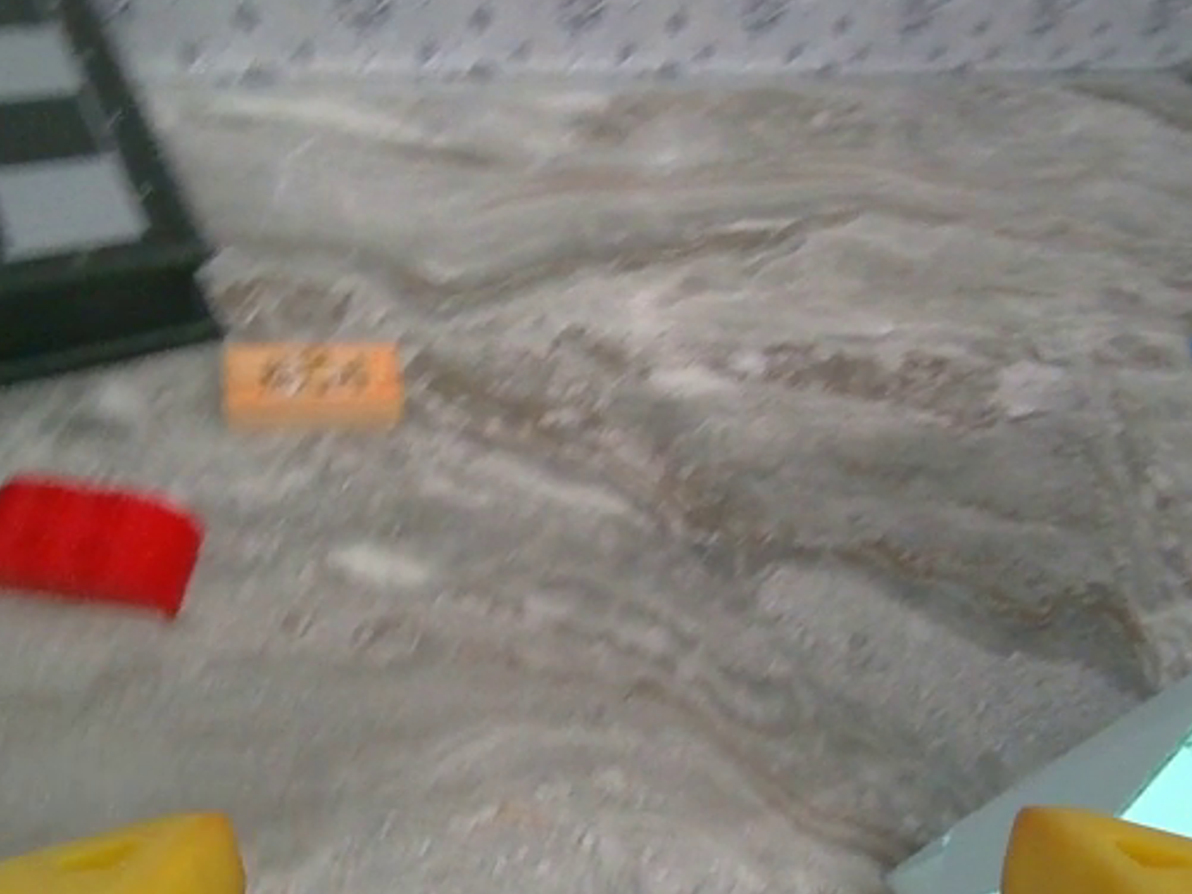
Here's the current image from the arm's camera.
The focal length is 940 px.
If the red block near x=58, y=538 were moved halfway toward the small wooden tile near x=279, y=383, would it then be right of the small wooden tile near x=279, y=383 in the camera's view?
No
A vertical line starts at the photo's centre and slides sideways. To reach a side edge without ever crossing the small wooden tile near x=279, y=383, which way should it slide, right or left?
Right
